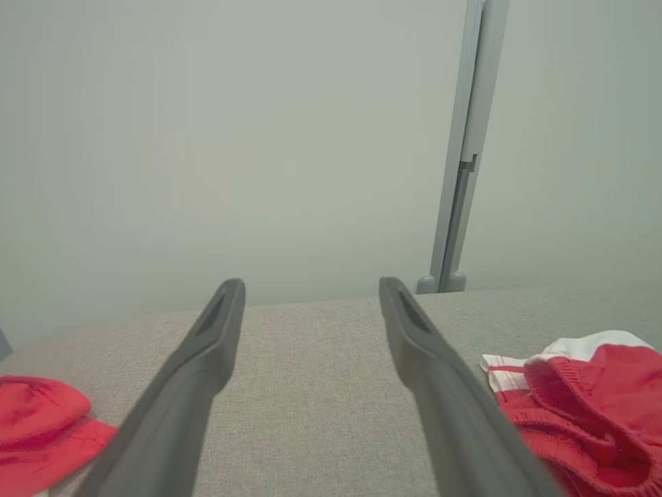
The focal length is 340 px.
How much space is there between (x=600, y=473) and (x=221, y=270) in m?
0.635

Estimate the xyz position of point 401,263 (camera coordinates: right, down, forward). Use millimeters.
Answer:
(155, 33, 749)

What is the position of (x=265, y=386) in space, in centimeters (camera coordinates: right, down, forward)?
(-5.9, 12.5, 30.0)

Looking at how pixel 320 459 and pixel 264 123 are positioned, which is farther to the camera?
pixel 264 123

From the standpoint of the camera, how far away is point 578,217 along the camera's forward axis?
2.486 feet

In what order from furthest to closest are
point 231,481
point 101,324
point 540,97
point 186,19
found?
1. point 540,97
2. point 186,19
3. point 101,324
4. point 231,481

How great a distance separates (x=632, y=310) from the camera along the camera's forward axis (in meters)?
0.420

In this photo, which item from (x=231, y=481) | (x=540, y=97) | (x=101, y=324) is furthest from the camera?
(x=540, y=97)

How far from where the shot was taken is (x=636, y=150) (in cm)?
70.9

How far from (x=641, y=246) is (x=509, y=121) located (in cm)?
49.4

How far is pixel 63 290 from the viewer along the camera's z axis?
0.654 metres

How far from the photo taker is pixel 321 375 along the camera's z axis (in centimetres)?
31.3

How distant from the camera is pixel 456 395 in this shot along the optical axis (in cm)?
6.6

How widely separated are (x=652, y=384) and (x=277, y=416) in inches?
11.54

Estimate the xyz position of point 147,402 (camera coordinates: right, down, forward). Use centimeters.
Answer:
(-3.4, 2.9, 6.0)

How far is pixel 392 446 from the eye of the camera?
244mm

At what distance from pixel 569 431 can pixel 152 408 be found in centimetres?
25.1

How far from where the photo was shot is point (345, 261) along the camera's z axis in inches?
28.58

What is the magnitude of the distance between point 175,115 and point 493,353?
1.919 ft

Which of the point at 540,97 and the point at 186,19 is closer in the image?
the point at 186,19

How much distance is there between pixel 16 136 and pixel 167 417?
72.1 centimetres

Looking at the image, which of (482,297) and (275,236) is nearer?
(482,297)

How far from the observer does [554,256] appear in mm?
795
